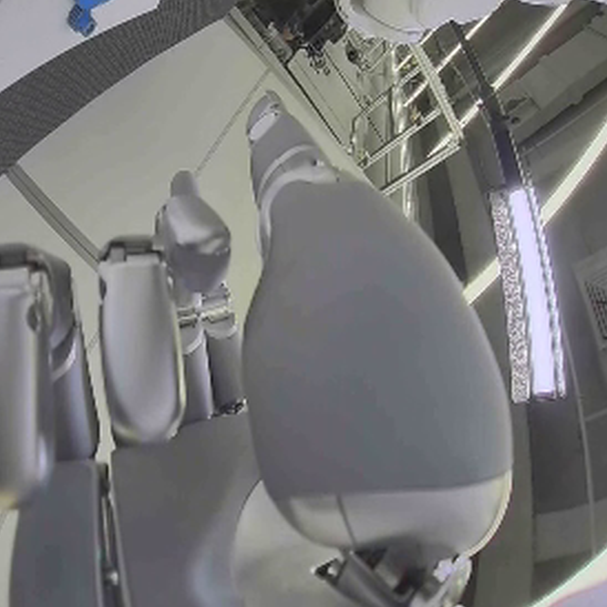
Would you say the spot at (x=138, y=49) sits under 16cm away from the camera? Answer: no
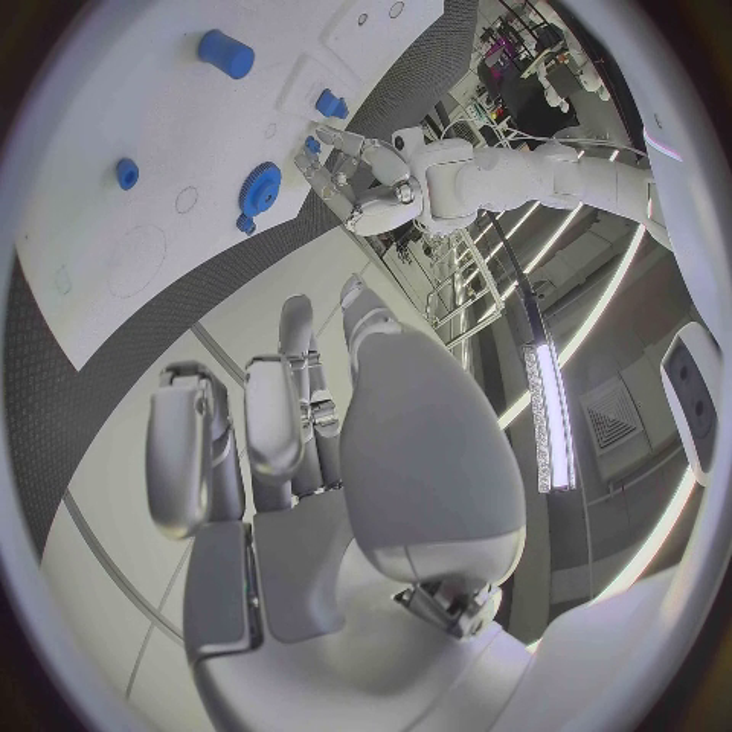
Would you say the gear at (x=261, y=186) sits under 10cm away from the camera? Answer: no
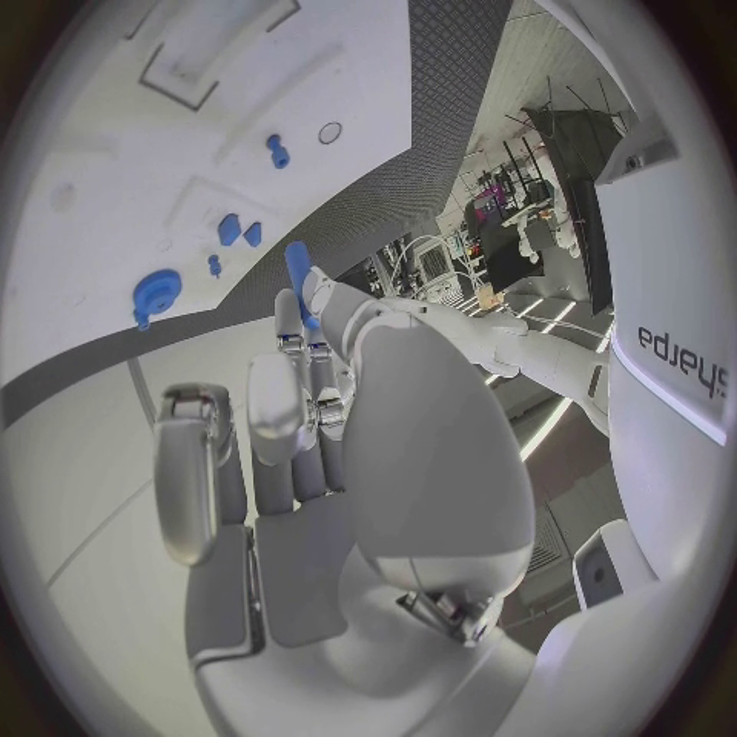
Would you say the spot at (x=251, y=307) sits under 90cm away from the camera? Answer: yes
